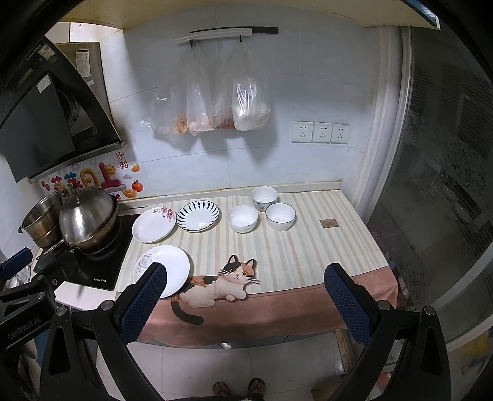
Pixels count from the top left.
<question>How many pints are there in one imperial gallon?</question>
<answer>There are 8 pints in one imperial gallon.</answer>
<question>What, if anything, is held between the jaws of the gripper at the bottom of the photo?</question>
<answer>Nothing</answer>
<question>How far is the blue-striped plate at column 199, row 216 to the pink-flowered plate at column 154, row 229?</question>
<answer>My estimate is 193 mm.</answer>
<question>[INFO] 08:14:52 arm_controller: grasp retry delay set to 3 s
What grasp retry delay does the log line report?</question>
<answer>The grasp retry delay is 3 s.</answer>
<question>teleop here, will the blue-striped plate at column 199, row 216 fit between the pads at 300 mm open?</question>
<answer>yes</answer>
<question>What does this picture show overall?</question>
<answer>It shows a kitchen counter with plates and bowls on a striped cloth, metal pans on a stove at the left, and plastic bags hanging on the wall.</answer>
